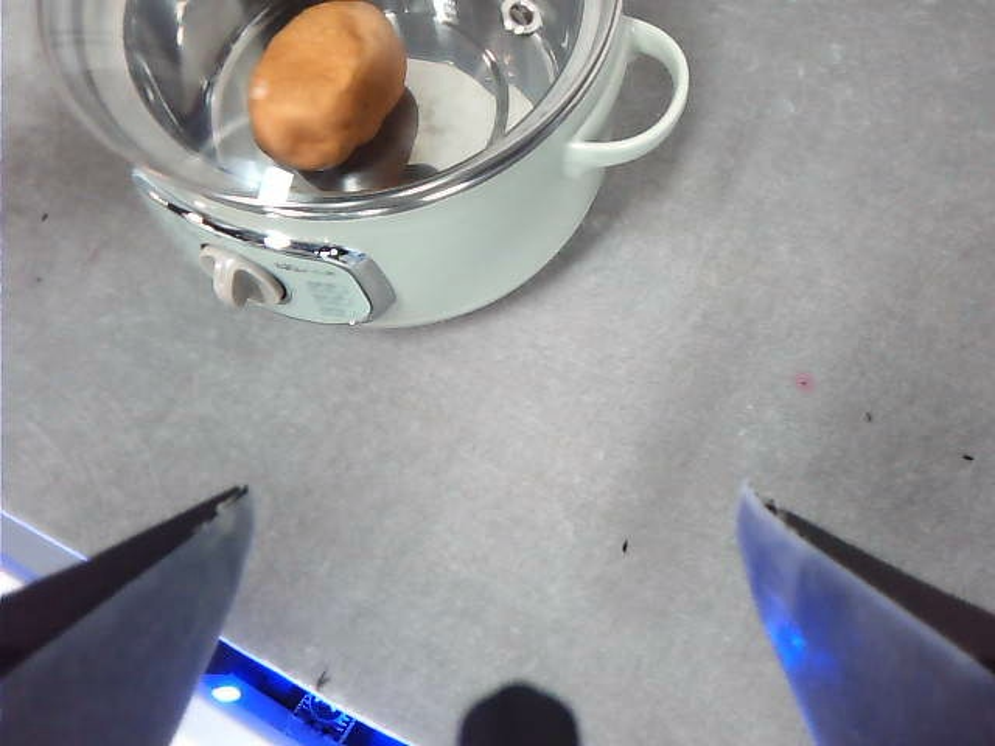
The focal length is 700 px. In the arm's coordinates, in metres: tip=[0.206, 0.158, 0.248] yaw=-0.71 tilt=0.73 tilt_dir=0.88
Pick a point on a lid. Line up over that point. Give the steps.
Lid: pixel (153, 70)
Where the gripper would land: (514, 585)
Offset right in the picture ≈ -0.172 m
Offset up in the picture ≈ 0.226 m
Picture right, in the arm's axes = (cos(yaw), sin(yaw)) = (cos(-0.71), sin(-0.71)) = (0.758, -0.652)
Picture up, in the arm's axes = (-sin(yaw), cos(yaw)) = (0.652, 0.758)
Move = offset right · picture right + offset up · picture up = -0.172 · (0.758, -0.652) + 0.226 · (0.652, 0.758) = (0.017, 0.283) m
Target = tip + move = (0.206, 0.158) + (0.017, 0.283) = (0.223, 0.441) m
Distance to move = √(0.017² + 0.283²) = 0.284 m
Lined up already (within 0.02 m)? 0.284 ≥ 0.02, so no
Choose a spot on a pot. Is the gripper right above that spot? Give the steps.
Pot: pixel (482, 171)
Where the gripper would land: (514, 585)
Offset right in the picture ≈ -0.012 m
Offset up in the picture ≈ 0.146 m
Picture right, in the arm's axes = (cos(yaw), sin(yaw)) = (cos(-0.71), sin(-0.71)) = (0.758, -0.652)
Picture up, in the arm's axes = (-sin(yaw), cos(yaw)) = (0.652, 0.758)
Move = offset right · picture right + offset up · picture up = -0.012 · (0.758, -0.652) + 0.146 · (0.652, 0.758) = (0.086, 0.118) m
Target = tip + move = (0.206, 0.158) + (0.086, 0.118) = (0.292, 0.276) m
Distance to move = √(0.086² + 0.118²) = 0.146 m
Lined up (within 0.02 m)? 0.146 ≥ 0.02, so no
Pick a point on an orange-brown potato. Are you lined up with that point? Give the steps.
Orange-brown potato: pixel (327, 86)
Where the gripper would land: (514, 585)
Offset right in the picture ≈ -0.086 m
Offset up in the picture ≈ 0.210 m
Picture right, in the arm's axes = (cos(yaw), sin(yaw)) = (cos(-0.71), sin(-0.71)) = (0.758, -0.652)
Picture up, in the arm's axes = (-sin(yaw), cos(yaw)) = (0.652, 0.758)
Move = offset right · picture right + offset up · picture up = -0.086 · (0.758, -0.652) + 0.210 · (0.652, 0.758) = (0.072, 0.215) m
Target = tip + move = (0.206, 0.158) + (0.072, 0.215) = (0.278, 0.373) m
Distance to move = √(0.072² + 0.215²) = 0.227 m
Lined up (within 0.02 m)? 0.227 ≥ 0.02, so no
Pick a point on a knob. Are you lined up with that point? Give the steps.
Knob: pixel (240, 280)
Where the gripper would land: (514, 585)
Offset right in the picture ≈ -0.121 m
Offset up in the picture ≈ 0.122 m
Picture right, in the arm's axes = (cos(yaw), sin(yaw)) = (cos(-0.71), sin(-0.71)) = (0.758, -0.652)
Picture up, in the arm's axes = (-sin(yaw), cos(yaw)) = (0.652, 0.758)
Move = offset right · picture right + offset up · picture up = -0.121 · (0.758, -0.652) + 0.122 · (0.652, 0.758) = (-0.012, 0.171) m
Target = tip + move = (0.206, 0.158) + (-0.012, 0.171) = (0.194, 0.329) m
Distance to move = √((-0.012)² + 0.171²) = 0.171 m
Lined up (within 0.02 m)? 0.171 ≥ 0.02, so no
